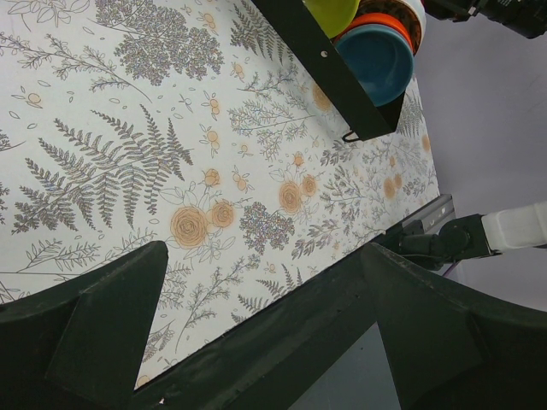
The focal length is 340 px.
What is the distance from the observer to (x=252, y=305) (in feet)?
1.192

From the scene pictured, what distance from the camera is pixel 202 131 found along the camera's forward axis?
34.2 cm

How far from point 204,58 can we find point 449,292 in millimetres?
340

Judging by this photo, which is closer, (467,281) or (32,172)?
(32,172)

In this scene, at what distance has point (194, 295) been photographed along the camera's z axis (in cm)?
31.8

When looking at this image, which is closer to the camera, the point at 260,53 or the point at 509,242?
the point at 260,53

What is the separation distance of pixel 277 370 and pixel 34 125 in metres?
0.334

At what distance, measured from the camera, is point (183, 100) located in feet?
1.083

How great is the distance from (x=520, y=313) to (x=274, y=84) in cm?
39.4

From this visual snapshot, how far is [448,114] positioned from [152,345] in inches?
29.51

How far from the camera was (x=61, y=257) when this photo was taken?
0.247m

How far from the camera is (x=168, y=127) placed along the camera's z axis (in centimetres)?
31.6

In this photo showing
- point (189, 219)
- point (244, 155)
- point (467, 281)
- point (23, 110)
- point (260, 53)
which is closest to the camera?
point (23, 110)

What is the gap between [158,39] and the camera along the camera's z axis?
1.043 feet

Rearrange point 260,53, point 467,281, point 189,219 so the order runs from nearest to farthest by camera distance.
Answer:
point 189,219, point 260,53, point 467,281

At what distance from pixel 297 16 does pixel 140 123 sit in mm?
218

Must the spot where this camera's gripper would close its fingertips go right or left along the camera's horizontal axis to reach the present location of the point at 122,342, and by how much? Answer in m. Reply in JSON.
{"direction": "left", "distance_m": 0.044}

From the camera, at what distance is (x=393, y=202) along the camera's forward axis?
0.605 m

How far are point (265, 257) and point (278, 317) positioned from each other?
0.240 feet

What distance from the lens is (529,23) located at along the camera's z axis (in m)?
0.475

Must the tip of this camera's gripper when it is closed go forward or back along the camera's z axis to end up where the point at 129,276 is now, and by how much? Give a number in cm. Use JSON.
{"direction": "back", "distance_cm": 3.9}

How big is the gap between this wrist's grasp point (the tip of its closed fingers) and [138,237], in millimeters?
176

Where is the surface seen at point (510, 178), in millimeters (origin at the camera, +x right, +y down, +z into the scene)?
(515, -64, 699)

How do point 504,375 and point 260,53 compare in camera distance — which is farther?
point 260,53

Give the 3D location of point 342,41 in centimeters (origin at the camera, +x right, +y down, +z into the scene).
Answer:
(9.6, -21.2, 42.4)

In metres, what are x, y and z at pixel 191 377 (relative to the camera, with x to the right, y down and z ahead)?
(-0.070, 0.157, 0.309)

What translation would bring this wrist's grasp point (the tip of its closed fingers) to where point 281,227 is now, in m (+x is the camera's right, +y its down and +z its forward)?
(0.019, 0.005, 0.256)
